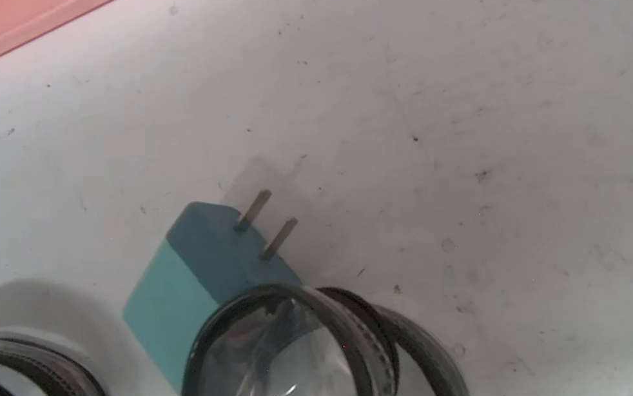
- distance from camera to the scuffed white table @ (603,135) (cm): 11.4
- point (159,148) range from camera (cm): 17.9
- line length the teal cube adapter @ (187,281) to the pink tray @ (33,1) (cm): 15.6
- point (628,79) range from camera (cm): 11.3
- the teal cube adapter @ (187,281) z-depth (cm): 13.3
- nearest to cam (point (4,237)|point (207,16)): point (207,16)
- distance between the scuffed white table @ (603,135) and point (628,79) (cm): 1.5
